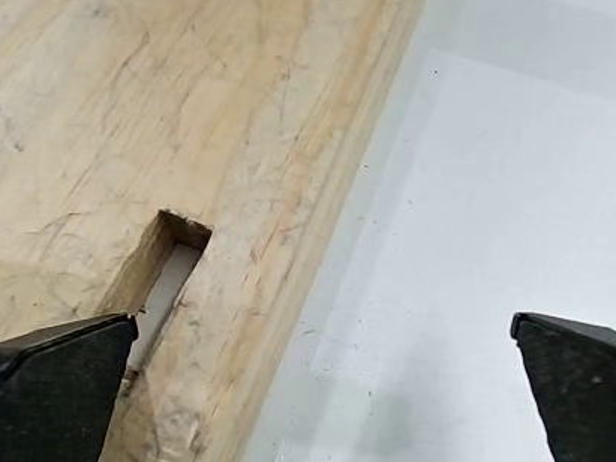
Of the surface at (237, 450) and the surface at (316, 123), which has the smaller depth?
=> The surface at (237, 450).
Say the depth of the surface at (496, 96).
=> 16.1 cm.
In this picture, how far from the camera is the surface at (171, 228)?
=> 12.0 cm.
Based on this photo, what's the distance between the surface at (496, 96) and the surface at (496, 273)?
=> 6.6 cm.
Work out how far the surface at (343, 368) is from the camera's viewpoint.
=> 11.6 cm.
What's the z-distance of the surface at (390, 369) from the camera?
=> 11.6 cm.
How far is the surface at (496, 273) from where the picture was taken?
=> 12.9 cm.
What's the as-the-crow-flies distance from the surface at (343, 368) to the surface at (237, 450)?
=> 3.4 cm.
